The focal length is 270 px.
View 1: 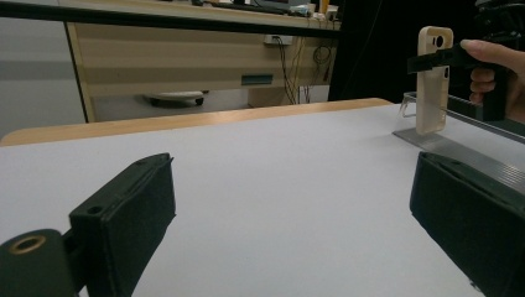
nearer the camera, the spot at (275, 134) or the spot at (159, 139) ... The spot at (159, 139).
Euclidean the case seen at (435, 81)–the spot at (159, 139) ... 433 mm.
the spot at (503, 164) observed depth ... 392 mm.
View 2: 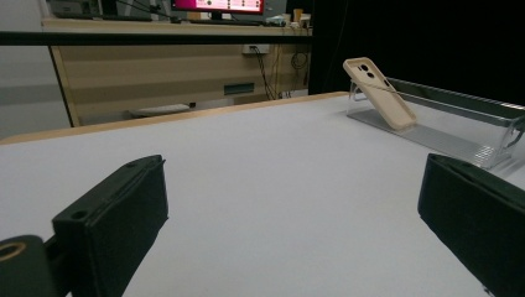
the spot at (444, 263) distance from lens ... 212 mm.
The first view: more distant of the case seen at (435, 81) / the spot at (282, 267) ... The case seen at (435, 81).
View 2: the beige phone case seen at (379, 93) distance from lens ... 491 mm.
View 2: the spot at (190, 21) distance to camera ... 1614 mm.
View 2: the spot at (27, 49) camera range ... 1085 mm.
